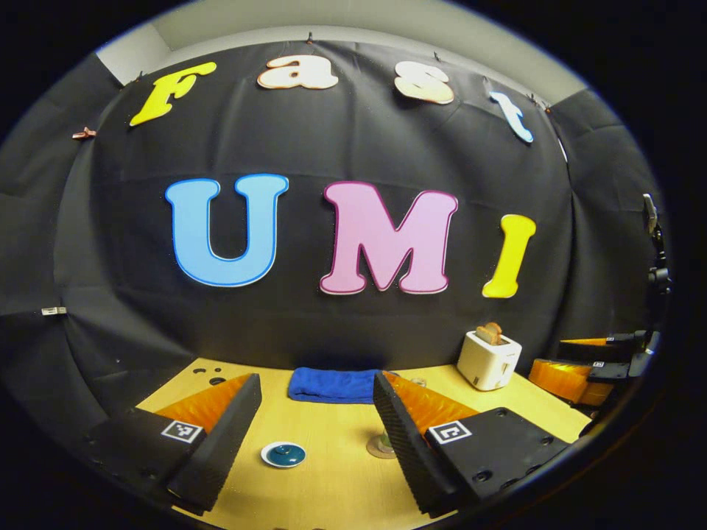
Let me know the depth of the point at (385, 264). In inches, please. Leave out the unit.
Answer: 24.3
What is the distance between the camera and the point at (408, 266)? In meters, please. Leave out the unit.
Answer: 0.627
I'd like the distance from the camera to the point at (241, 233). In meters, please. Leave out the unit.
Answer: 0.539
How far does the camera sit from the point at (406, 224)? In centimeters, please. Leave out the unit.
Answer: 59.2
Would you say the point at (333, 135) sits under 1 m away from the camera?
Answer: Yes.
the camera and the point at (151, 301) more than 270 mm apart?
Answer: Yes.
